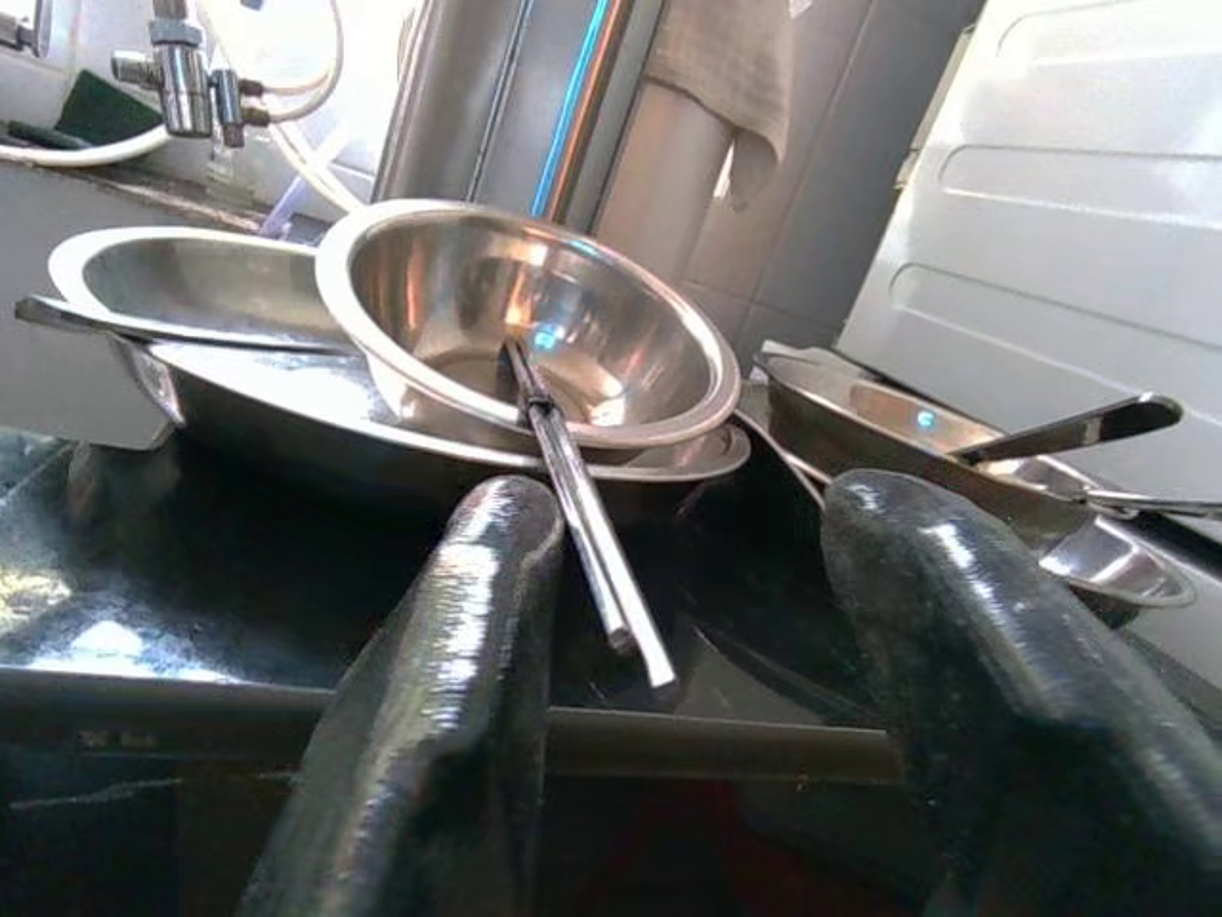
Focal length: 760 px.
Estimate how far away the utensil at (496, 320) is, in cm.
21.9
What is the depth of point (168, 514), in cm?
16.5
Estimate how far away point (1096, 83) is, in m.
0.457
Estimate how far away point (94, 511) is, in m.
0.158
